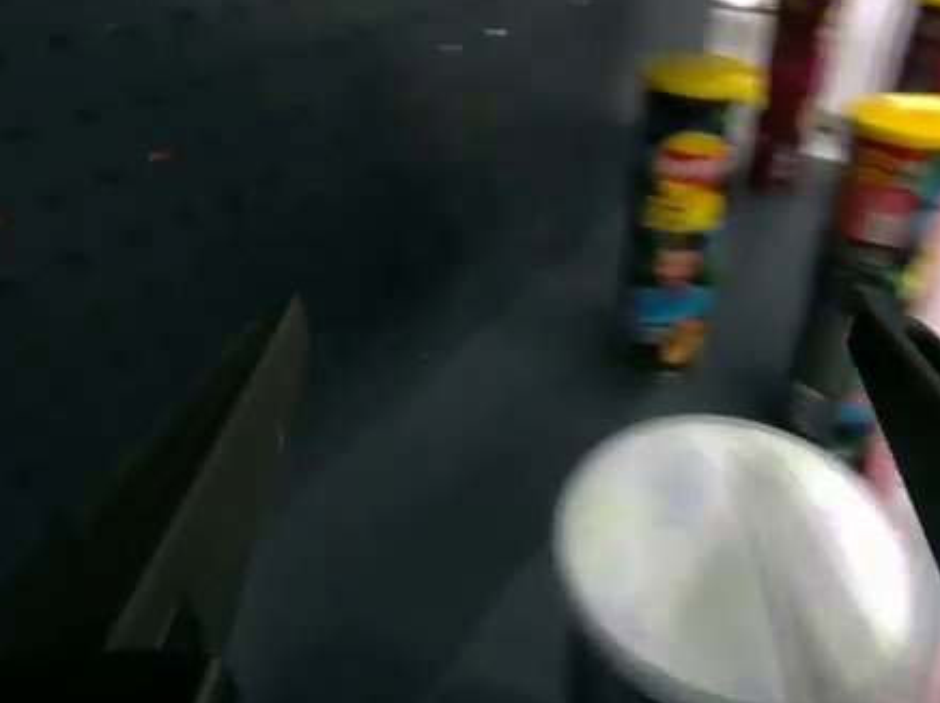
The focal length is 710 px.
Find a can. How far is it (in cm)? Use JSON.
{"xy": [700, 84], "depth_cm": 39.7}
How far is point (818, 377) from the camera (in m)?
0.425
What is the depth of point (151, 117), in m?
0.294
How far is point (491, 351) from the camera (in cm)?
55.7
